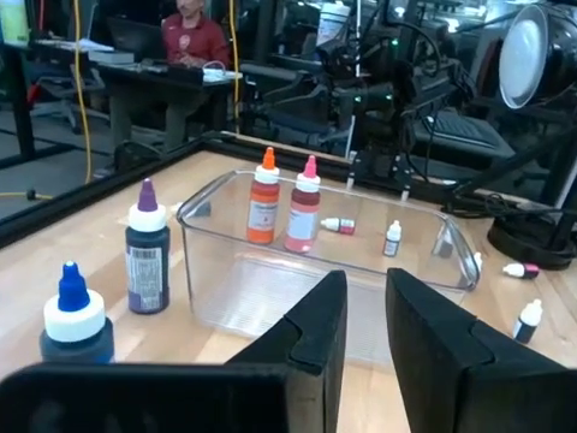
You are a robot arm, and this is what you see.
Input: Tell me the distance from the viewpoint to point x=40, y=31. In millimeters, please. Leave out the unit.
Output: 2266
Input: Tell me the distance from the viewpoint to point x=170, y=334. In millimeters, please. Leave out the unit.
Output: 337
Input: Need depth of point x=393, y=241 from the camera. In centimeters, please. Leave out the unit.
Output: 51.0
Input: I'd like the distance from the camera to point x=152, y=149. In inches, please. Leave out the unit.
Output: 26.3
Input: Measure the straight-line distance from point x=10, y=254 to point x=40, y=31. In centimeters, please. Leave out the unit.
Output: 239.2
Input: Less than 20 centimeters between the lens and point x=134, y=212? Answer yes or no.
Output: No
